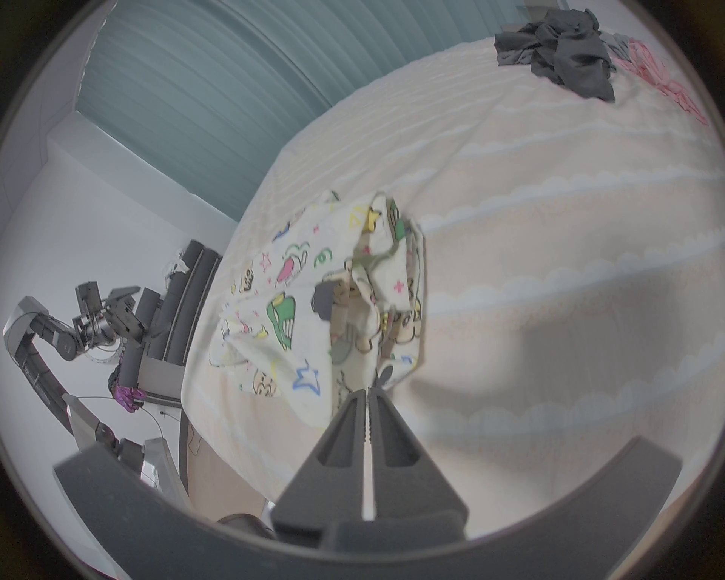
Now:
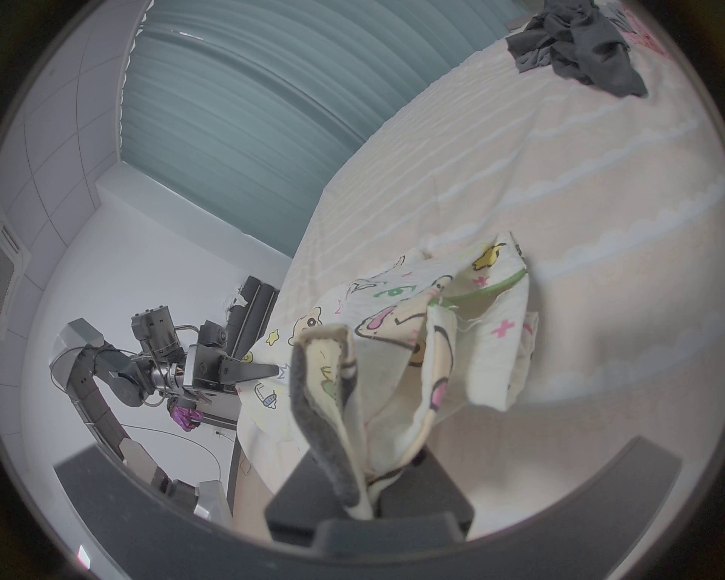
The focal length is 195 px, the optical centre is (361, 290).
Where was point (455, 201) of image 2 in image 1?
[418, 152]
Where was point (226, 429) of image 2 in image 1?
[171, 407]
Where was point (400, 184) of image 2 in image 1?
[366, 140]
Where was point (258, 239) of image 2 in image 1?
[205, 200]
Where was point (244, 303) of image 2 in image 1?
[185, 269]
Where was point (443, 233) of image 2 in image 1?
[404, 176]
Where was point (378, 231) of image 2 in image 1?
[339, 178]
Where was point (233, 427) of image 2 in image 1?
[178, 405]
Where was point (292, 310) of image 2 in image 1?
[240, 262]
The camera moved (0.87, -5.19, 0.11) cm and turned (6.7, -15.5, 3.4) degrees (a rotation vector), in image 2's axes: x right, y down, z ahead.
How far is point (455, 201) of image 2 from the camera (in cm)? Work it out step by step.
In image 1: (418, 152)
Lens distortion: too large to triangulate
Depth by eye ≈ 20.6 cm
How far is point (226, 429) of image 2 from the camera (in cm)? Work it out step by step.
In image 1: (171, 407)
Lens distortion: too large to triangulate
Depth by eye ≈ 149.8 cm
